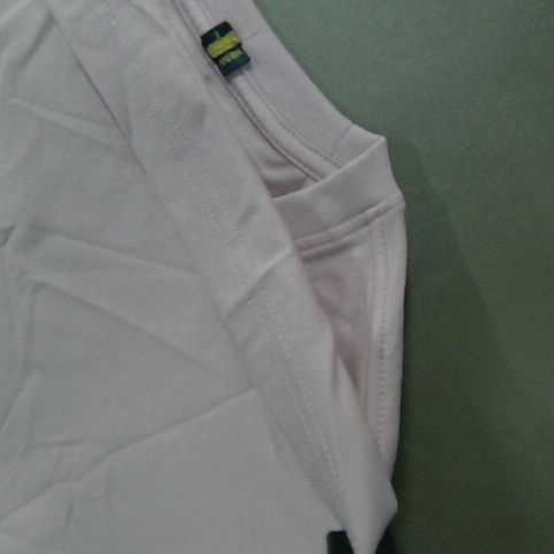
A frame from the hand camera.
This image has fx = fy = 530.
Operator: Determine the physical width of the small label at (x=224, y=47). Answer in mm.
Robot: 13 millimeters
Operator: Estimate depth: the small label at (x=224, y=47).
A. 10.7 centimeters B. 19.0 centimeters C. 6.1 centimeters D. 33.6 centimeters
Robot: B
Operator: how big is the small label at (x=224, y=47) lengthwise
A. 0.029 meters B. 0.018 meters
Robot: B
